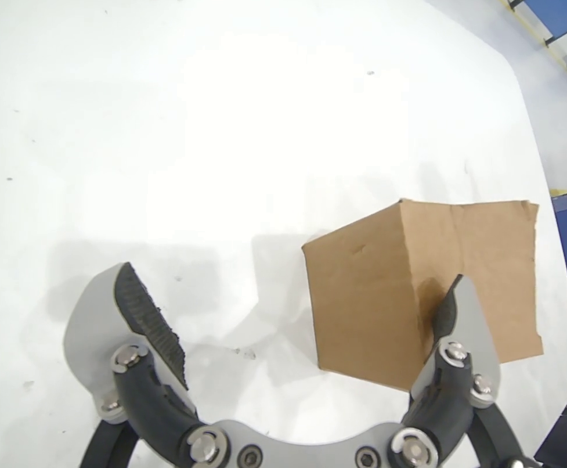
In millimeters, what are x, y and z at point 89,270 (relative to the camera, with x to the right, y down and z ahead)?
(-87, 17, 128)

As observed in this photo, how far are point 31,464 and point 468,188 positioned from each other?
403 millimetres

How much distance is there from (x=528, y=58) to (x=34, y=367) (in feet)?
14.325

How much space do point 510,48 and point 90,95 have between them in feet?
12.439

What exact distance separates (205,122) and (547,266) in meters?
0.513

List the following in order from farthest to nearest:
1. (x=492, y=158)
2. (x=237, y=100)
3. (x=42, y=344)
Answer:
(x=492, y=158) → (x=237, y=100) → (x=42, y=344)

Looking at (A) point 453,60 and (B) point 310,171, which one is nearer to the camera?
(B) point 310,171

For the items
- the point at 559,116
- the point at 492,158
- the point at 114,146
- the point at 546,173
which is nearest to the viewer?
the point at 114,146

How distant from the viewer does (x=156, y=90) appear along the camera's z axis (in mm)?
163

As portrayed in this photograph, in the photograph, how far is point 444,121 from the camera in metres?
0.311

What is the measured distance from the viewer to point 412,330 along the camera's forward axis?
0.106 meters

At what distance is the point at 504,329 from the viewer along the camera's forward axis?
0.381 feet

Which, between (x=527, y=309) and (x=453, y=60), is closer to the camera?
(x=527, y=309)

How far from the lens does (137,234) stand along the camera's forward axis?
0.461 ft

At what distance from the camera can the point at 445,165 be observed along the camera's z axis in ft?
0.962

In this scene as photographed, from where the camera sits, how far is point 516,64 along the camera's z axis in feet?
8.375

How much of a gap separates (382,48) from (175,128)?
0.767 feet

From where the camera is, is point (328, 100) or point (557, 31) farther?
point (557, 31)

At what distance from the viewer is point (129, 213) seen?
0.141 m

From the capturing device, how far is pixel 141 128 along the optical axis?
154 mm

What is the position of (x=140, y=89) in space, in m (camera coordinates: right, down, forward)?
(-0.076, -0.077, 0.159)

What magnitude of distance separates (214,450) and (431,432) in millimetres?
49

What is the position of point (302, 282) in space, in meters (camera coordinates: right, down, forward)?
(0.012, 0.031, 0.177)
